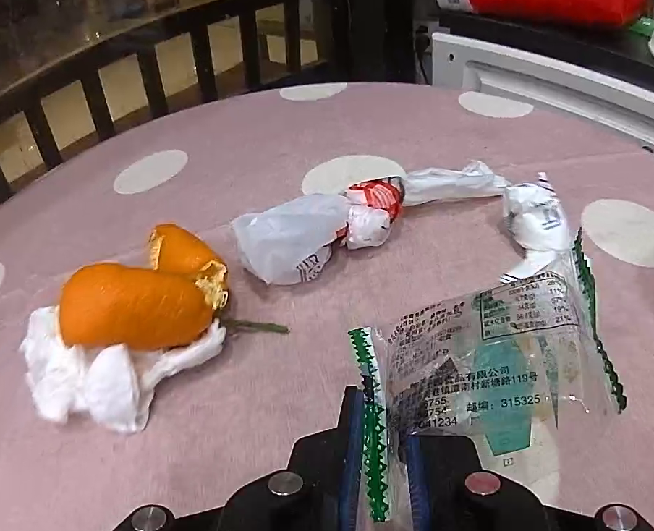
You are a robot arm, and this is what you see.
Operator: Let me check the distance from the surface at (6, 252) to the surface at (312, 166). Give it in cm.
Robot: about 27.2 centimetres
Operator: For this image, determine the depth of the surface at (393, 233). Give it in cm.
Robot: about 24.9 centimetres
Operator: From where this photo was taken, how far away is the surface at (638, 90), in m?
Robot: about 0.392 metres
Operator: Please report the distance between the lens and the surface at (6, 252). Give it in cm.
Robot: about 30.8 centimetres
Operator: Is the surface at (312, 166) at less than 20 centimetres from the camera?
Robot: nope
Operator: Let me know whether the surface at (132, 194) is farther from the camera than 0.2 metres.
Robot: yep
